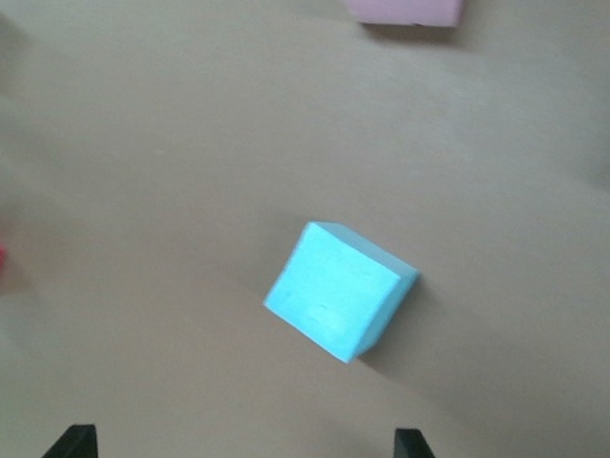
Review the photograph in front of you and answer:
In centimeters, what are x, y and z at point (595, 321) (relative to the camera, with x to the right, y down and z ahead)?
(16.7, 5.4, 29.4)

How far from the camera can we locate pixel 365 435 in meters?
0.344

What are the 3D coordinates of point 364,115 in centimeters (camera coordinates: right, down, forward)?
(4.1, -7.8, 35.6)

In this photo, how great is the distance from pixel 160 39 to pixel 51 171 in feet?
0.546

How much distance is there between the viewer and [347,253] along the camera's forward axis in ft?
0.952

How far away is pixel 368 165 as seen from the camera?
353 mm

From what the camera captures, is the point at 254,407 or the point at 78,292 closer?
the point at 254,407

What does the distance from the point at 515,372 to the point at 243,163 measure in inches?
9.42

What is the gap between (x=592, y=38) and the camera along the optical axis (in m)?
0.303

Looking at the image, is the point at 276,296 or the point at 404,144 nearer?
the point at 276,296

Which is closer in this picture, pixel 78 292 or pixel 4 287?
pixel 78 292

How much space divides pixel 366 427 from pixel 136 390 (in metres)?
0.206

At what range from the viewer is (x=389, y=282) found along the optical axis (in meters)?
0.280

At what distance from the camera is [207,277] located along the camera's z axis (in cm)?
40.0

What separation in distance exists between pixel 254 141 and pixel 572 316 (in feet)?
0.806

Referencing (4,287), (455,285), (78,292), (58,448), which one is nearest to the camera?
(58,448)

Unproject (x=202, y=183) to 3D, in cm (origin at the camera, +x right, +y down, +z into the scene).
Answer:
(-8.3, -3.6, 40.6)

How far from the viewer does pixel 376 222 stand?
34.9 centimetres

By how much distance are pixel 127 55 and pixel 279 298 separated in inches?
10.88

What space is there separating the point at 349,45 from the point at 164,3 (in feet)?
0.573

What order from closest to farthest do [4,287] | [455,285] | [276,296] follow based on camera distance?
1. [276,296]
2. [455,285]
3. [4,287]

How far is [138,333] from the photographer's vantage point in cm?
42.6

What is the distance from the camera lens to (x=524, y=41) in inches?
12.50
